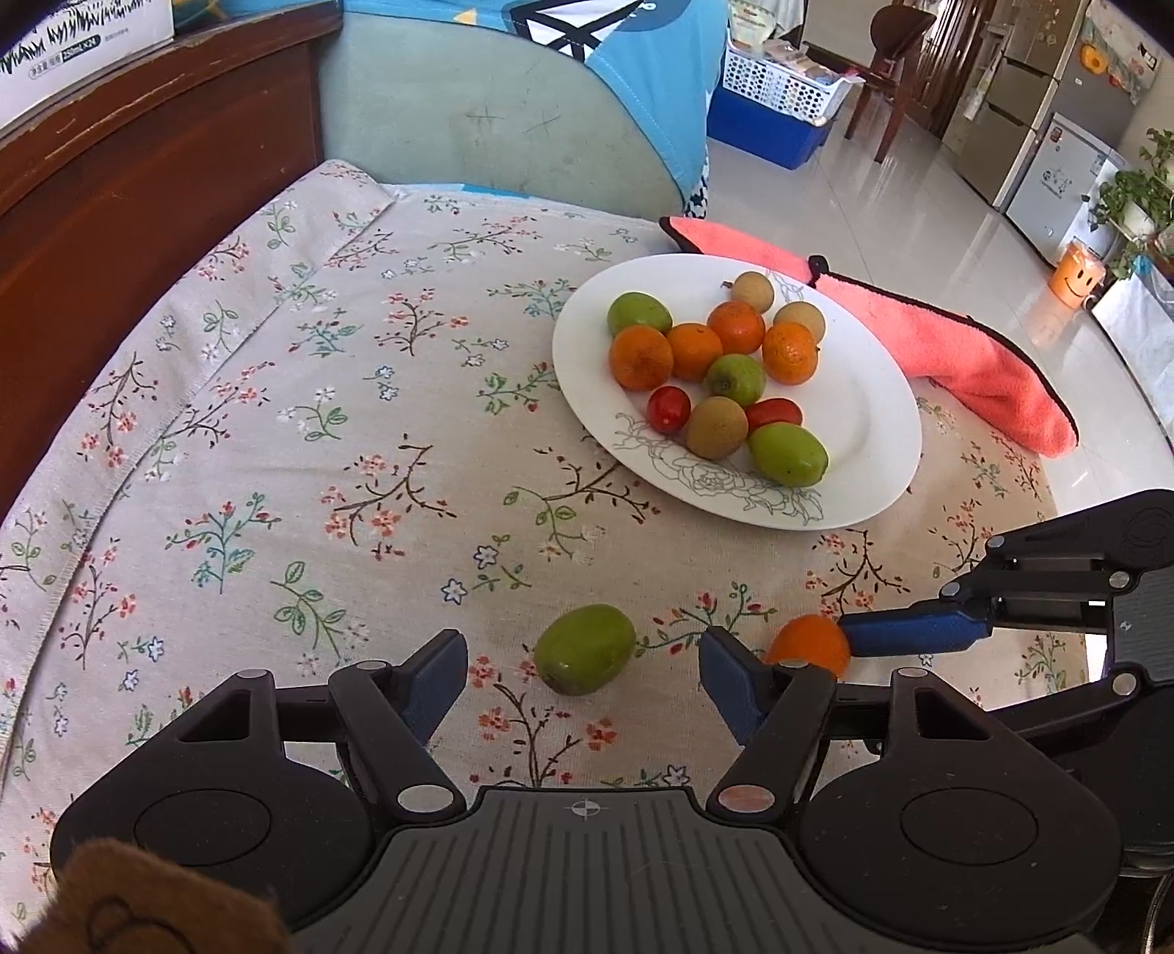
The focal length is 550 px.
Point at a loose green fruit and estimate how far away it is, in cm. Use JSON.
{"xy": [584, 646], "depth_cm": 16.9}
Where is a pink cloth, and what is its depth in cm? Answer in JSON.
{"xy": [954, 353], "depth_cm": 29.0}
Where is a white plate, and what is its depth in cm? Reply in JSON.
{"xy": [866, 434], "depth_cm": 26.3}
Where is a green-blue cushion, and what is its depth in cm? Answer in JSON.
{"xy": [498, 125], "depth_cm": 34.7}
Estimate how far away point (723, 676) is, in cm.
13.0
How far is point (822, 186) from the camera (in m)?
1.42
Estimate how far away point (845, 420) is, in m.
0.27
